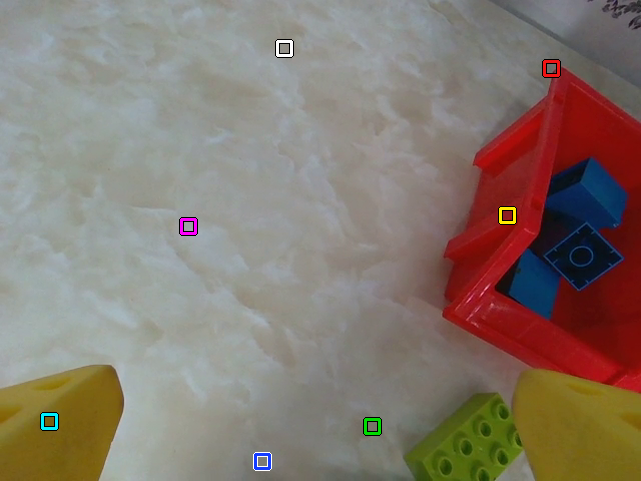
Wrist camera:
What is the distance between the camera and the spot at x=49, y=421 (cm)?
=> The depth of the spot at x=49, y=421 is 7.0 cm.
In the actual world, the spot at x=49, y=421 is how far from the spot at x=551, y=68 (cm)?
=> Straight-line distance, the spot at x=49, y=421 to the spot at x=551, y=68: 49.5 cm.
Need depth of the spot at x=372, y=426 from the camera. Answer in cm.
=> Relative to the camera, the spot at x=372, y=426 sits at a depth of 21.4 cm.
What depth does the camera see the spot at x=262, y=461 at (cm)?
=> From the look of it, the spot at x=262, y=461 is 19.1 cm from the camera.
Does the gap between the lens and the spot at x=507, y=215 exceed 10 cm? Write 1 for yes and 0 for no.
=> 1
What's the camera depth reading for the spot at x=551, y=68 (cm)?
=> Seen from the camera, the spot at x=551, y=68 lies at a depth of 40.5 cm.
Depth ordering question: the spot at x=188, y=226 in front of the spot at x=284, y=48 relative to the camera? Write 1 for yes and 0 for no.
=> 1
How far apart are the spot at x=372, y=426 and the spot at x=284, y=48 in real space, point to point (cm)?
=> The vector from the spot at x=372, y=426 to the spot at x=284, y=48 has a length of 26.6 cm.
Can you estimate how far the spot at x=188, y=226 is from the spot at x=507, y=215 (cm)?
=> A straight line from the spot at x=507, y=215 to the spot at x=188, y=226 would be 17.6 cm long.
